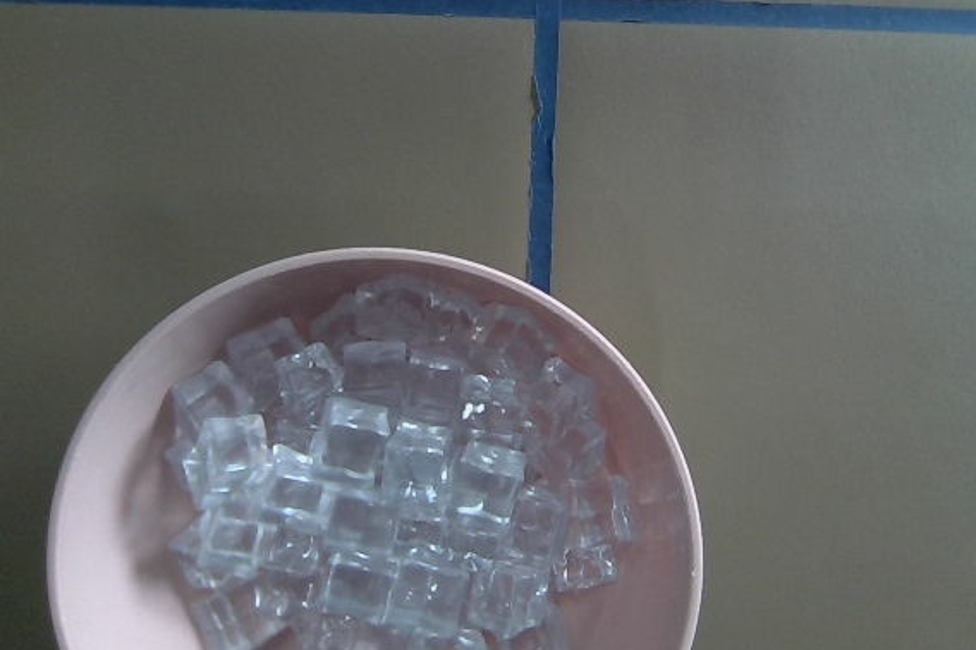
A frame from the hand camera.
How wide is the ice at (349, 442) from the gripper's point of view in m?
0.023 meters.
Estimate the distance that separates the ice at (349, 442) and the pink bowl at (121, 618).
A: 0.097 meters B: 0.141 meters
A
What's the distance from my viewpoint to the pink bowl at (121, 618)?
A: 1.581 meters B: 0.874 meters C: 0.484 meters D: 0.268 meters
D
